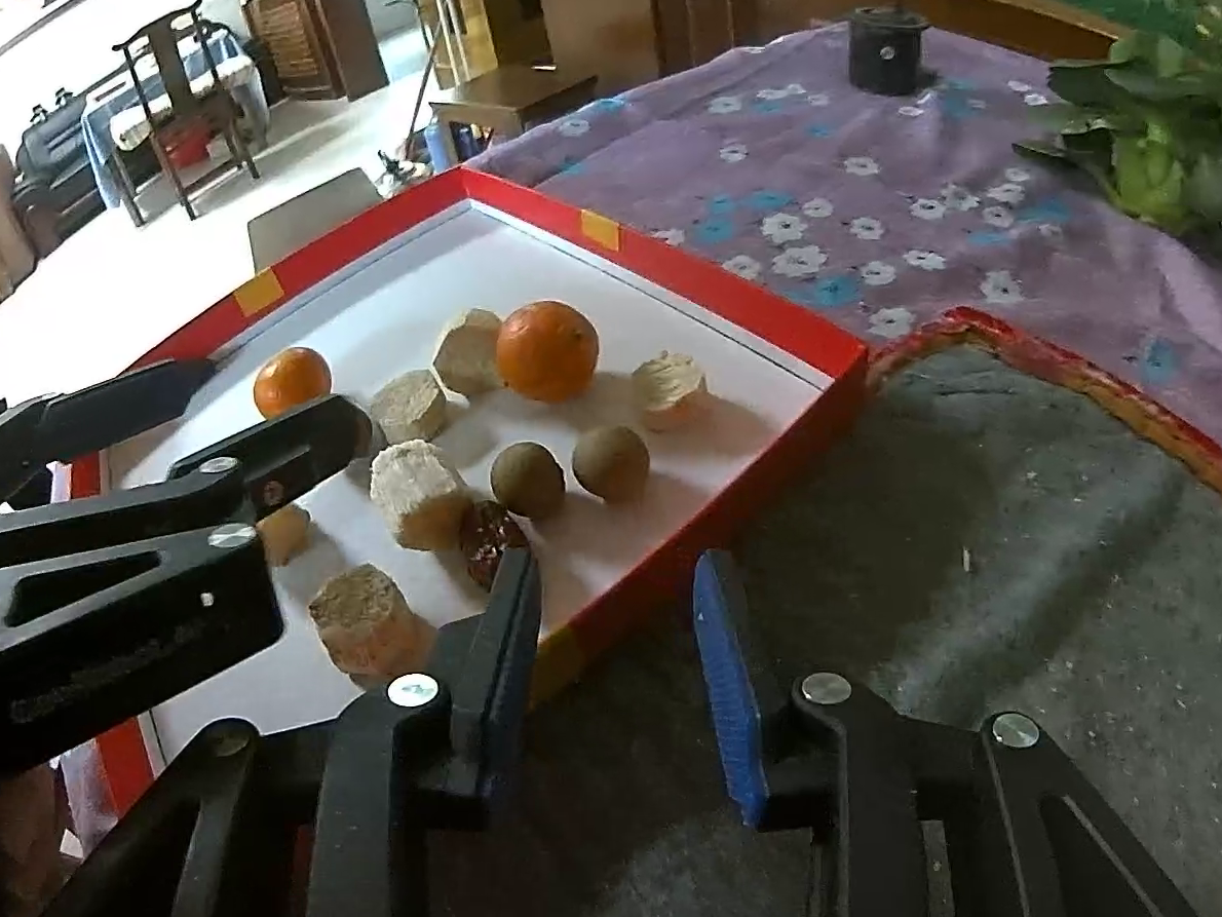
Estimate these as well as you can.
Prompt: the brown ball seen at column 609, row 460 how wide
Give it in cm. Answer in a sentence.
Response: A grasp on the brown ball seen at column 609, row 460 requires a jaw opening of about 2.2cm.

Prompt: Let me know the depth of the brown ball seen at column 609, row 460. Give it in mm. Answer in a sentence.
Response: The z-distance from the camera to the brown ball seen at column 609, row 460 is 180mm.

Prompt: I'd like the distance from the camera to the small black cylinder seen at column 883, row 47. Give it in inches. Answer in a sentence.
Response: Along the camera's viewing axis, the small black cylinder seen at column 883, row 47 is 15.2in out.

